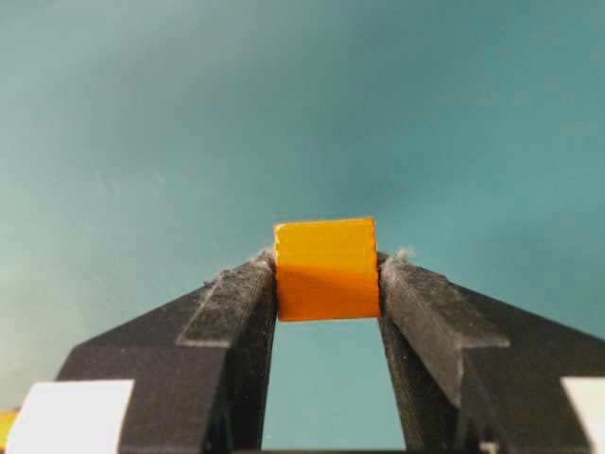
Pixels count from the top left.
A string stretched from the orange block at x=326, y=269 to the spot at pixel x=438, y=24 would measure 15.9 cm.
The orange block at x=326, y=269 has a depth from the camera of 13.1 cm.
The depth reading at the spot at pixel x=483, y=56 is 24.9 cm.
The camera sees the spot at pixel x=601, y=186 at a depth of 24.4 cm.
